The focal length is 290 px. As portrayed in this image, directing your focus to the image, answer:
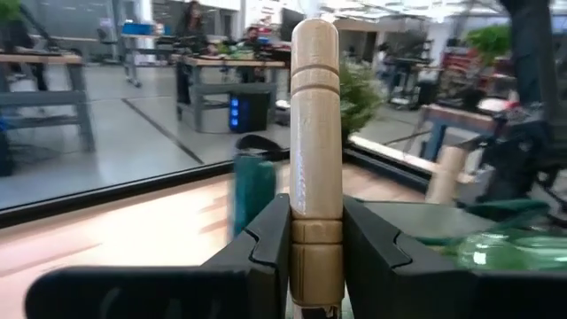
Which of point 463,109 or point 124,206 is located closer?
point 124,206

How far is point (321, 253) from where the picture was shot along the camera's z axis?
85mm

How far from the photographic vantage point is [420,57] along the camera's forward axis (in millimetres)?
4365

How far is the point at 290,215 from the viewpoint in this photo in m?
0.093

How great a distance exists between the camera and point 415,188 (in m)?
0.540

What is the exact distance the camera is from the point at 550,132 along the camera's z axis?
1.244 ft

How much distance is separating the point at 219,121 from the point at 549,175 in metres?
3.618

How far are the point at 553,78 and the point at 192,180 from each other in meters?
0.559

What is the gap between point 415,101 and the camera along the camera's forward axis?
456.2cm

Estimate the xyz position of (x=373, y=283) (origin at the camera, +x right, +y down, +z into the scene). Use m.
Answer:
(0.022, 0.030, 0.070)

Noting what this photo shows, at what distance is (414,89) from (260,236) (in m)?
5.034

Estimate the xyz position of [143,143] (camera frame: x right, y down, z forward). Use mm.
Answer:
(-1477, -183, 2984)

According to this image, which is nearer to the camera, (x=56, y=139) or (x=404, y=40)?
(x=56, y=139)

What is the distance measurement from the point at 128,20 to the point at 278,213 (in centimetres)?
516.3

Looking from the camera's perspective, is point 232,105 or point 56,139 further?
point 232,105

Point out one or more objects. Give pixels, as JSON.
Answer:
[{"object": "green spray bottle", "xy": [505, 250]}, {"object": "wooden handle", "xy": [447, 175]}]

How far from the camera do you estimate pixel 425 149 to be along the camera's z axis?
5.103 feet

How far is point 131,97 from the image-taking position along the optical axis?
4100 mm
